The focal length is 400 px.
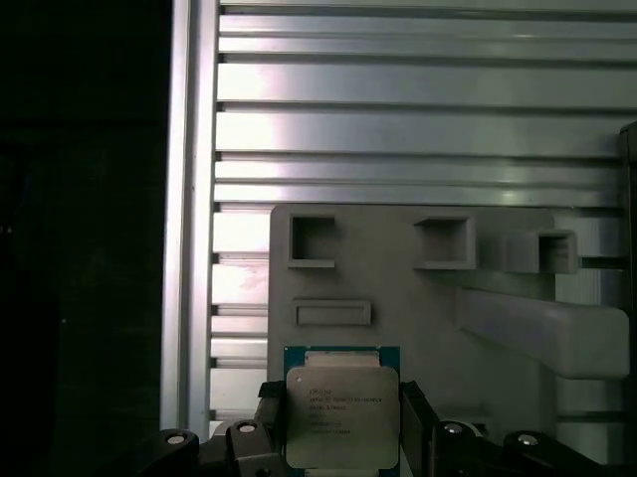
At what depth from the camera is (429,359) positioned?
29.5cm

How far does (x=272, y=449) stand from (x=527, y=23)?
0.363 m

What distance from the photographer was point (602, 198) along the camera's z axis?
0.308m

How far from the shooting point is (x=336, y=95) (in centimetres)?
31.1

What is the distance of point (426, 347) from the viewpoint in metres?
0.296

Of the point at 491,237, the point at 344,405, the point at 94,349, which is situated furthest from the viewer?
the point at 94,349

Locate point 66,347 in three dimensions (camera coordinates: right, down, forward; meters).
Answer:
(-0.720, 0.302, 1.124)

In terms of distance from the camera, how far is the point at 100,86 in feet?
3.808

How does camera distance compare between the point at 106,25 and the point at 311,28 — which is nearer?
the point at 311,28

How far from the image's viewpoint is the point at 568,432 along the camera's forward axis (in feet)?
0.981

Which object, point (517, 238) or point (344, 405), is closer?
point (344, 405)

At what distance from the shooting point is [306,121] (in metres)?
0.310

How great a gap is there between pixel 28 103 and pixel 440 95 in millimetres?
1306

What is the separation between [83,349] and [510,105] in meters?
1.231

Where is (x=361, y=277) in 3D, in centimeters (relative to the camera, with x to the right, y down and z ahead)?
(3.4, 2.7, 29.8)

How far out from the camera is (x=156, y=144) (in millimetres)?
1162

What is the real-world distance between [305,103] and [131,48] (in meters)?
1.119

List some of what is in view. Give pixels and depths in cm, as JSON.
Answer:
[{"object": "cpu", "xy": [341, 415], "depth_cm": 14.7}, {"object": "ribbed metal tabletop", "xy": [398, 110], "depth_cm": 31.1}, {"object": "grey fixture", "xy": [418, 298], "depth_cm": 29.7}]
